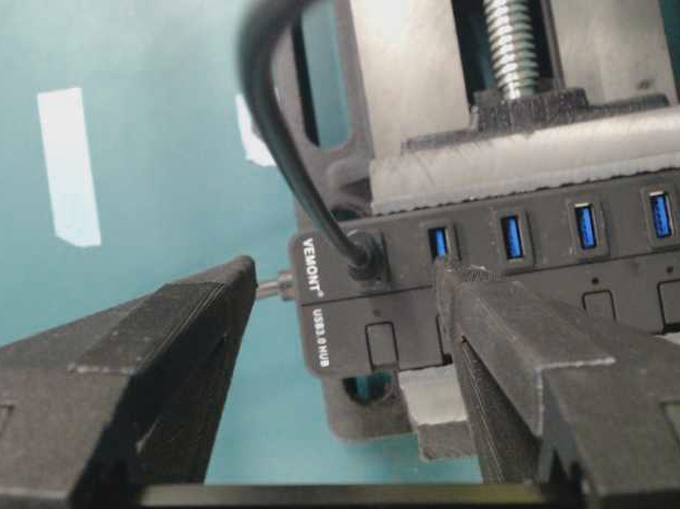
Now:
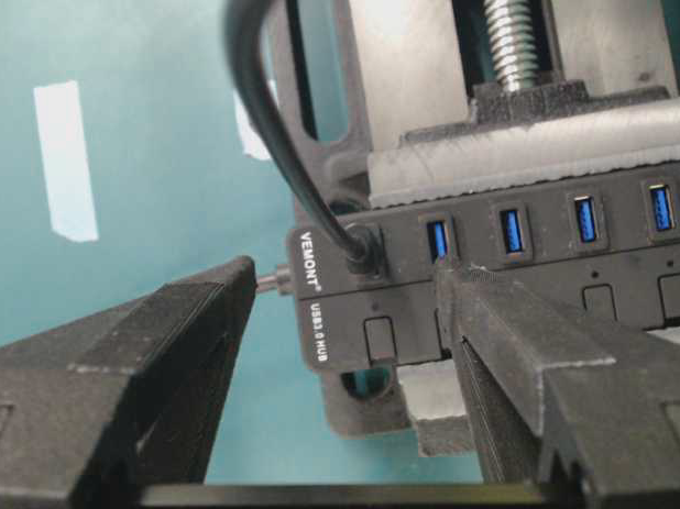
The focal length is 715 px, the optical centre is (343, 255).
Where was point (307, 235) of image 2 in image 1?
[309, 242]
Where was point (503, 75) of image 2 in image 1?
[504, 83]
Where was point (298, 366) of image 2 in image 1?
[300, 371]
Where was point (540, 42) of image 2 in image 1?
[541, 50]
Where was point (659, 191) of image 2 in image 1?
[659, 198]
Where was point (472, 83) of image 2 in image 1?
[473, 90]
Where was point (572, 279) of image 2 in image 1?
[572, 285]
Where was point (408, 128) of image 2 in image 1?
[409, 135]
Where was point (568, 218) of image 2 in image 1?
[568, 224]
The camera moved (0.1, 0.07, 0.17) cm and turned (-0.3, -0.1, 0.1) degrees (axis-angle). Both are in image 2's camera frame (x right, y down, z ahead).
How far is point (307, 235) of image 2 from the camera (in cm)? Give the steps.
In image 1: (309, 242)
Lens distortion: small
With the camera's turn undone = (309, 242) rotated by (0.3, 0.1, -0.1) degrees = (310, 238)
Disparity in x = 310 − 307 = 3 px, too small to triangulate
Depth by eye ≈ 20.9 cm
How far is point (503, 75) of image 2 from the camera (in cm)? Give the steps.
In image 1: (504, 83)
Lens distortion: small
With the camera's turn undone = (504, 83) rotated by (0.3, 0.1, -0.1) degrees = (505, 79)
Disparity in y = 79 − 75 = 4 px, too small to triangulate
Depth by eye ≈ 21.8 cm
